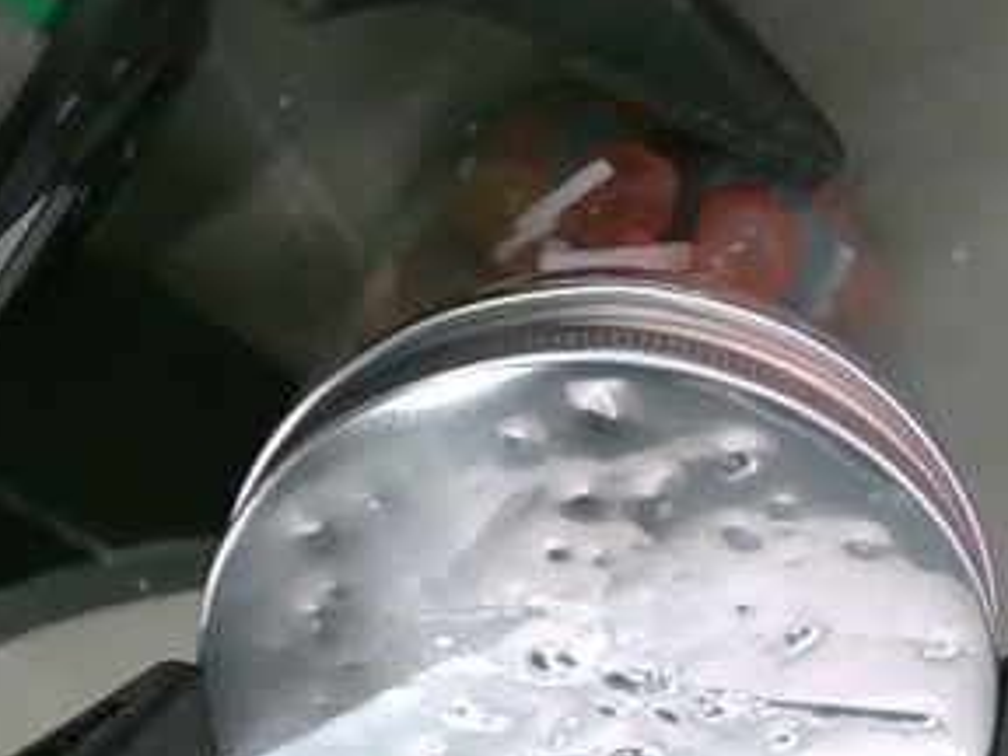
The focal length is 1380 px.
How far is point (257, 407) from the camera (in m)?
0.22
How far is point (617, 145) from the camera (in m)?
0.18
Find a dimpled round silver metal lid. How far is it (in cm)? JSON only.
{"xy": [600, 614], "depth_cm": 13.6}
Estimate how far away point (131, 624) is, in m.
0.26
